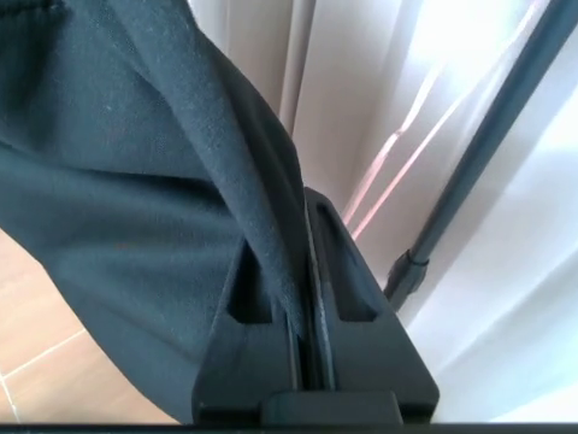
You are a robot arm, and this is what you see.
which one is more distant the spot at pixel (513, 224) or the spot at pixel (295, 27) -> the spot at pixel (295, 27)
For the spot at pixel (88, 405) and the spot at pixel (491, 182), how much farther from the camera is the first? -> approx. 468 mm
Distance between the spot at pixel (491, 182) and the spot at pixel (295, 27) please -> approx. 434 mm
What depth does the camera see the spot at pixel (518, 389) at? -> approx. 726 mm
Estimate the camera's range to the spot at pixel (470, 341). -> approx. 787 mm
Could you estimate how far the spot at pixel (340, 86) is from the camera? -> approx. 740 mm
